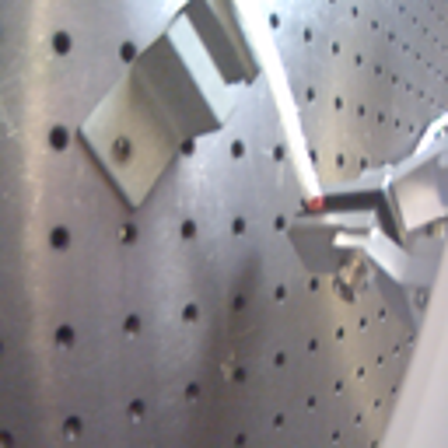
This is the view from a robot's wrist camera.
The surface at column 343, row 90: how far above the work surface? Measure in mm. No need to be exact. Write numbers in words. zero millimetres
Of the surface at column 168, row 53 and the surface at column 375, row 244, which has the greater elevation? the surface at column 375, row 244
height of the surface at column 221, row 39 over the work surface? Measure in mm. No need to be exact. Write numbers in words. twenty-three millimetres
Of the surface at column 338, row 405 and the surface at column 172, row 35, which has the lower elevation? the surface at column 338, row 405
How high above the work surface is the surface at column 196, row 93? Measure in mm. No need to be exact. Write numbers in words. twenty-five millimetres
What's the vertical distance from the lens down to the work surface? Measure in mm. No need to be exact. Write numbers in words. one hundred nineteen millimetres
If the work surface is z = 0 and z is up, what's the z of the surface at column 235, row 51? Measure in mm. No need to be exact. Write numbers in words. twenty-seven millimetres
